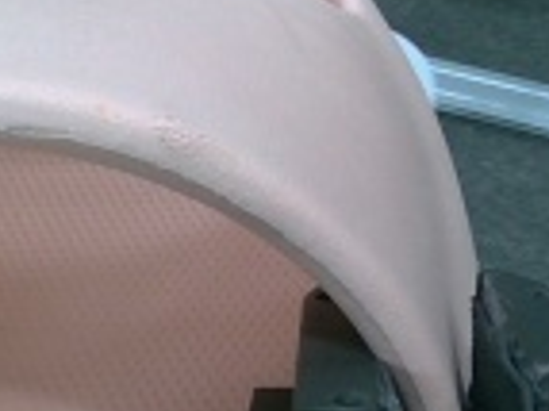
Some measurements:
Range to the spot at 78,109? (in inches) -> Roughly 3.0 in.
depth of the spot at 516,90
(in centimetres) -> Roughly 124.2 cm.
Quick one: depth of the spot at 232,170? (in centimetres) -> Roughly 7.7 cm.
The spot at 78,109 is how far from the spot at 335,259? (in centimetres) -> Roughly 2.7 cm.
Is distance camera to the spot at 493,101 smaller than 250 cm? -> Yes.
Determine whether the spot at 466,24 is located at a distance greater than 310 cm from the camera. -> No.
